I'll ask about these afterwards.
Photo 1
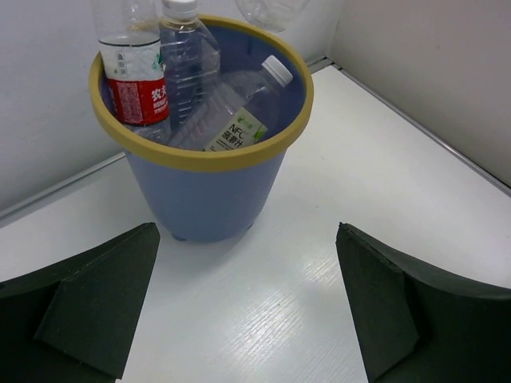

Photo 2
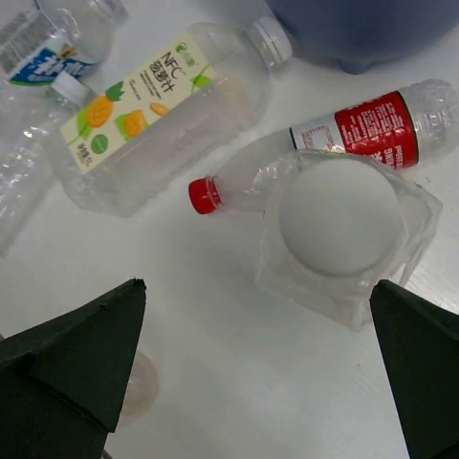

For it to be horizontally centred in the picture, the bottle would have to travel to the left.
